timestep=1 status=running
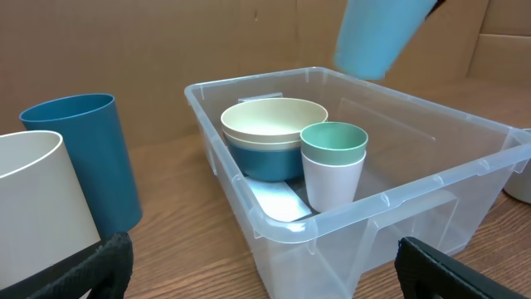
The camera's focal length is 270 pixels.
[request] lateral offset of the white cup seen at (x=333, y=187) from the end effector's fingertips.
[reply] Lining my fingers up with the white cup seen at (x=333, y=187) takes a sideways move of 7.6 centimeters to the right.
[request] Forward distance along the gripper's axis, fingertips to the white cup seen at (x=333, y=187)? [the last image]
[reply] The remaining forward travel before the fingers are even with the white cup seen at (x=333, y=187) is 18.9 centimeters.
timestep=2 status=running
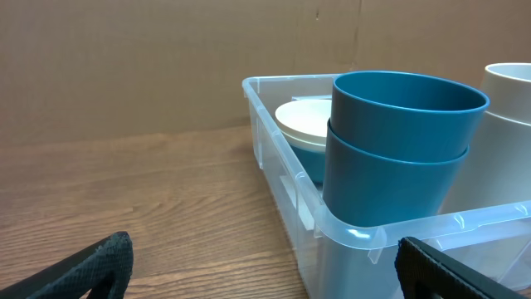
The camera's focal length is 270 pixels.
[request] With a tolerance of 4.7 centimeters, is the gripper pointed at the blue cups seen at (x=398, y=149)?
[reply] No
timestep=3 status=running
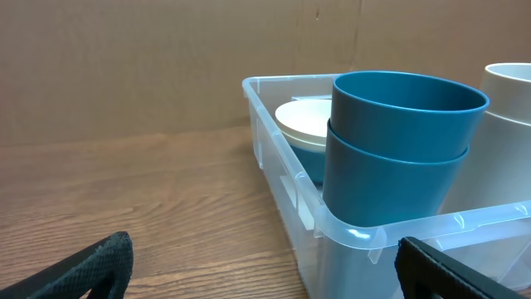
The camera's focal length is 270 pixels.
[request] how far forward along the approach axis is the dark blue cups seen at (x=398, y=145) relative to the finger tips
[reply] Only counting the approach direction, the dark blue cups seen at (x=398, y=145) are forward of the fingertip plane by 6.2 centimeters.
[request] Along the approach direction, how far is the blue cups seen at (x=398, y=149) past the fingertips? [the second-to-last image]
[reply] Moving straight along its axis, the tool tip reaches the level of the blue cups seen at (x=398, y=149) after 6.2 centimeters.
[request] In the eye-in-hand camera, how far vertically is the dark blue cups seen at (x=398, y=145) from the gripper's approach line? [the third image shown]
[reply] The tool-frame vertical offset from the gripper line to the dark blue cups seen at (x=398, y=145) comes out to 1.0 centimeters up.
